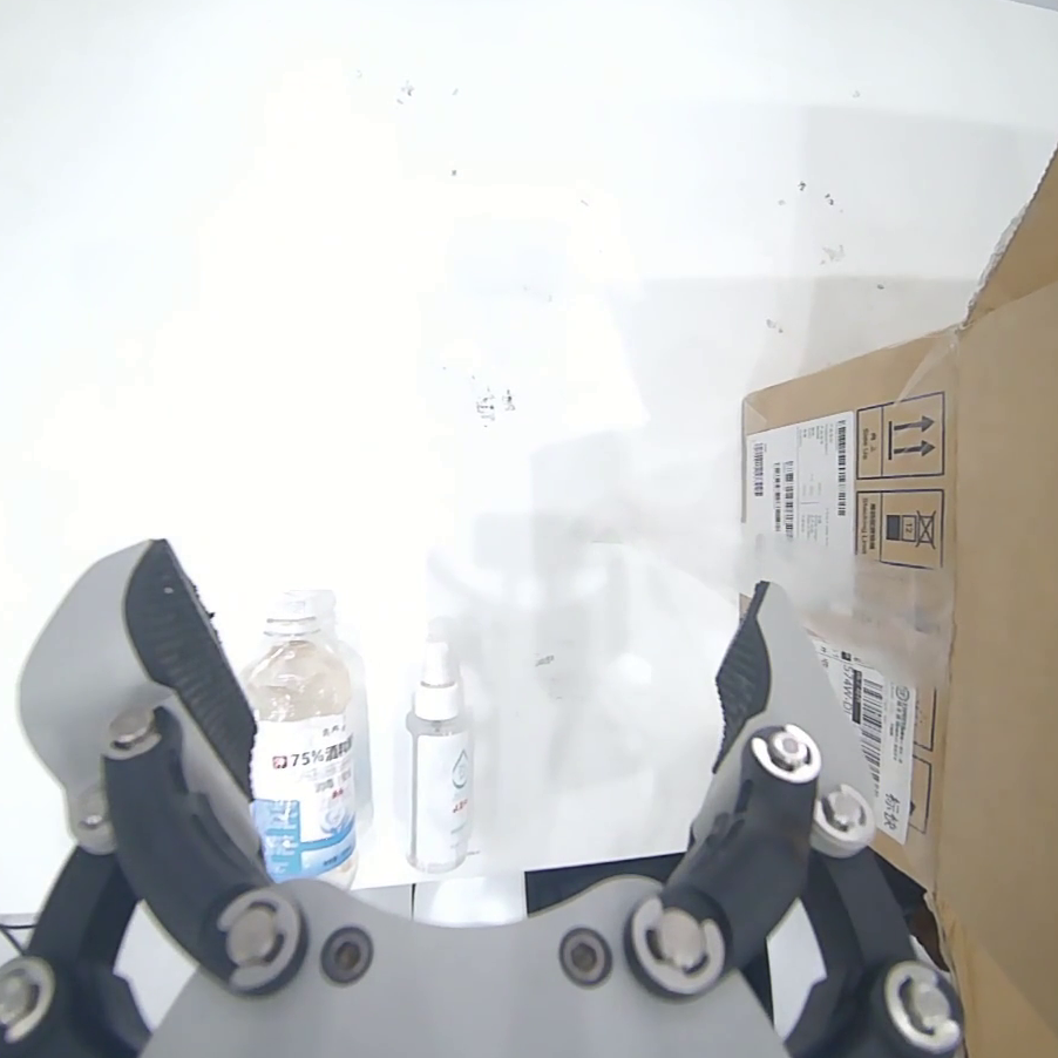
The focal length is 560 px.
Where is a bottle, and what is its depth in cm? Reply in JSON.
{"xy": [436, 724], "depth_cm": 33.7}
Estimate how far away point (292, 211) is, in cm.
32.8
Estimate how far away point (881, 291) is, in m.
0.358
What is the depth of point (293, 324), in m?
0.334
